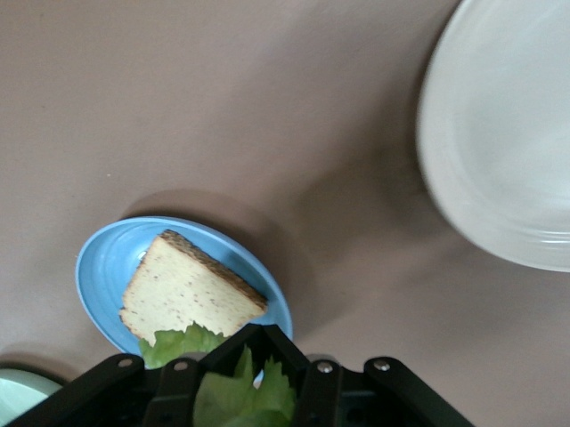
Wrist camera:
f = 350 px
Query: depth of the lettuce near <235, 395>
Measure in cm.
Result: 10.8
Query: I'm trying to tell which is farther from the camera, pixel <340, 148> or the bread near <188, 290>.
Result: bread near <188, 290>
Query: From the camera, how far is pixel <21, 269> in cm?
Result: 35.1
Query: What distance separates pixel <21, 269> from the bread near <188, 290> in cm?
Result: 20.0
Query: how far away is pixel <195, 189> from the camera in this shot
Measure in cm.
Result: 26.3
